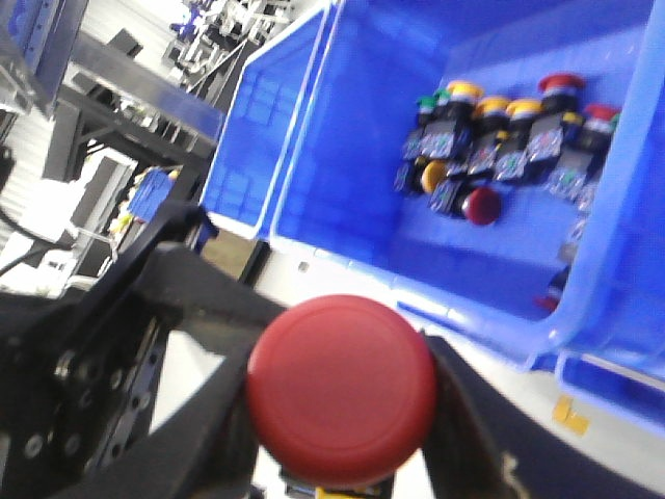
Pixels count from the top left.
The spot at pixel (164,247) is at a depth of 18.2 cm.
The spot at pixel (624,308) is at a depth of 23.5 cm.
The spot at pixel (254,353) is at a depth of 9.8 cm.
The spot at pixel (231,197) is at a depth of 101.4 cm.
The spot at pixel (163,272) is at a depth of 18.1 cm.
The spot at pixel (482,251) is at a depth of 50.9 cm.
